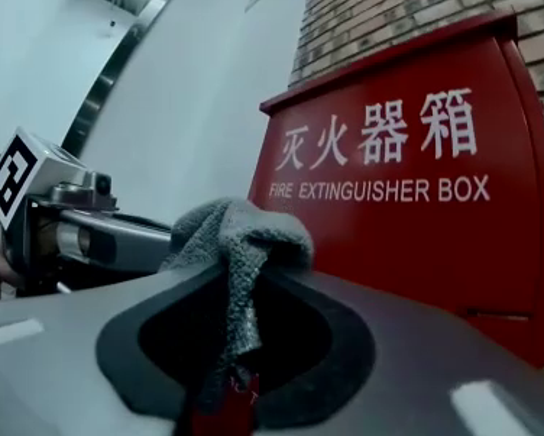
Operator: Can you measure the grey cloth at 235,254 to point 54,184 in m?
Robot: 0.155 meters
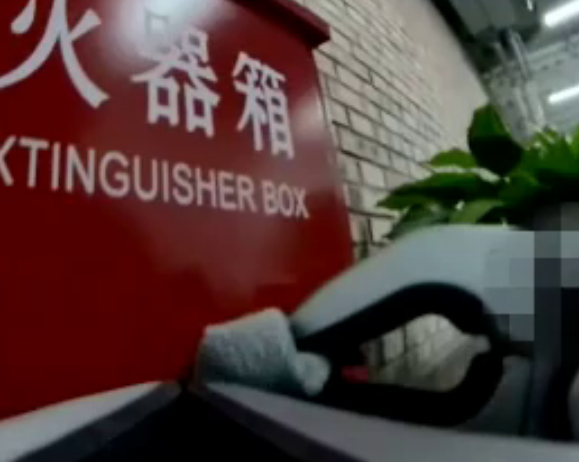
Operator: Can you measure point 355,32 to point 380,198 in m?
Robot: 0.502 meters
